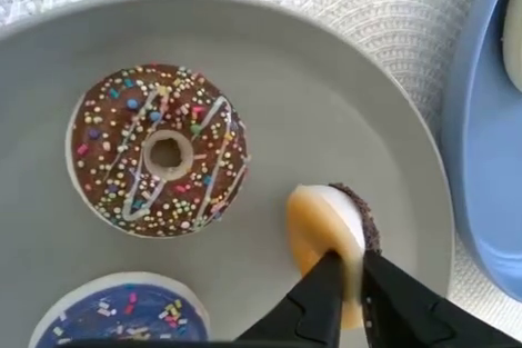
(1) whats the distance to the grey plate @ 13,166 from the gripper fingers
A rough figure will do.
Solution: 9 centimetres
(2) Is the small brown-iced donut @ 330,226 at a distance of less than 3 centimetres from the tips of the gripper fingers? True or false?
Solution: true
